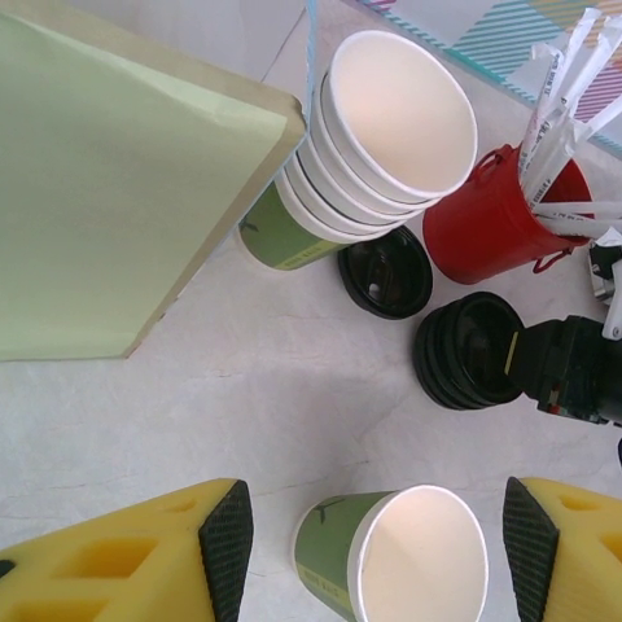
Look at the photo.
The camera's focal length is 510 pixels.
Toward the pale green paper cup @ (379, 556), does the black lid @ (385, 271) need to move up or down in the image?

Down.

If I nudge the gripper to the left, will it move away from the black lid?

Yes.

